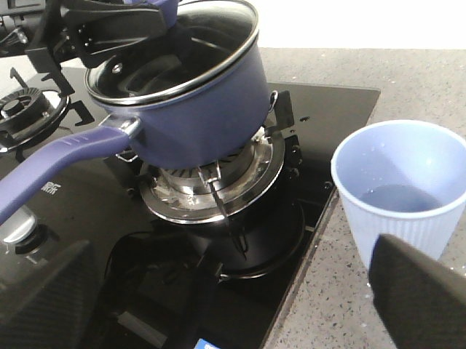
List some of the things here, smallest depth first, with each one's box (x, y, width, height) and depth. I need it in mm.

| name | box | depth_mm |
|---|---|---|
| blue cooking pot | [0, 0, 269, 224] | 274 |
| light blue cup | [331, 120, 135, 148] | 274 |
| black gas stove | [0, 68, 379, 281] | 386 |

